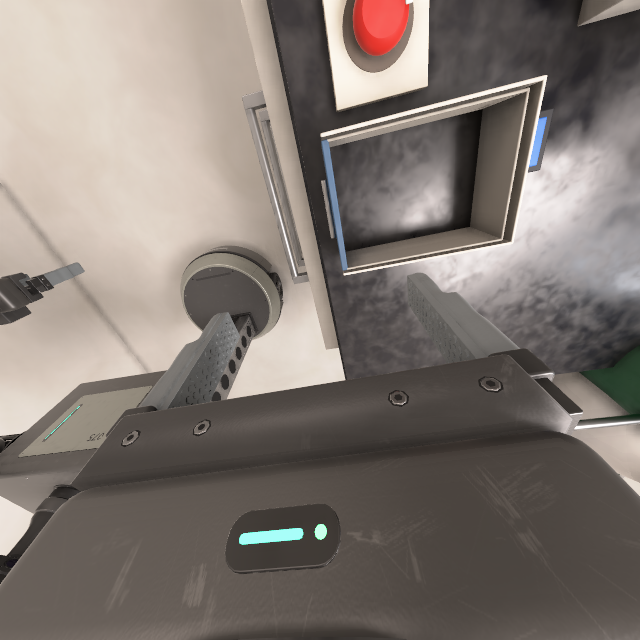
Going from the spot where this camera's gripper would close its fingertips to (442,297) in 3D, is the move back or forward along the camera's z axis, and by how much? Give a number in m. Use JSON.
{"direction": "back", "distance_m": 0.041}

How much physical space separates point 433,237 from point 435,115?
21.1 cm

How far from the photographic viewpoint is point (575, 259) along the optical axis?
0.557 m

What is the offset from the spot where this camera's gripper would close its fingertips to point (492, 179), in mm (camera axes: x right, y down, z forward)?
(301, -236, 269)

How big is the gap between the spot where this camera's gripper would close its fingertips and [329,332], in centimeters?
65.9

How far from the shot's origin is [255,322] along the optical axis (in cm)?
136.6

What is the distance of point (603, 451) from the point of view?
751 millimetres

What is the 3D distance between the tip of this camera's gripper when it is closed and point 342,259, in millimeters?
317

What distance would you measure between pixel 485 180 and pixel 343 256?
0.291m

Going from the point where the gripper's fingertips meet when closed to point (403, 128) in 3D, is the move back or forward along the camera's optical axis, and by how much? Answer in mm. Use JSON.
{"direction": "forward", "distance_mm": 274}

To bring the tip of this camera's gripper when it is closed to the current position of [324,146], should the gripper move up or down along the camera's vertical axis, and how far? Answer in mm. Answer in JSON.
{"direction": "up", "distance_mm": 249}

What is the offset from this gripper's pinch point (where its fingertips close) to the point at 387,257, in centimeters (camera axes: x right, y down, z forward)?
(13.0, -11.1, 30.9)

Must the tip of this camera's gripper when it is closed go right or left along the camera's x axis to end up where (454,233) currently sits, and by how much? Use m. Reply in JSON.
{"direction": "right", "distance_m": 0.278}

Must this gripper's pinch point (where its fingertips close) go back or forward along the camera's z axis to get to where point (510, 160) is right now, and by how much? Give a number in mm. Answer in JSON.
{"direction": "forward", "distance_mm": 222}

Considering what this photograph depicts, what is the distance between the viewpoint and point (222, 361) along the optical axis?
135 mm

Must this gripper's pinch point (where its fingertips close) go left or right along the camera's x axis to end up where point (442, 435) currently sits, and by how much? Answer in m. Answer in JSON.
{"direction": "right", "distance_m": 0.026}

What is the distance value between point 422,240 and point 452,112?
0.666 ft

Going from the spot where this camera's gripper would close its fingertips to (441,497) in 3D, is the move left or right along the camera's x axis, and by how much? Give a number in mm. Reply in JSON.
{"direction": "right", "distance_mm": 21}

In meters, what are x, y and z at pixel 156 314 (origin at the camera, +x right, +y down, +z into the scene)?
(-1.107, -0.037, 1.646)

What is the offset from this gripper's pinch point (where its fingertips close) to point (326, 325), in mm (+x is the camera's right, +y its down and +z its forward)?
(23, 26, 642)
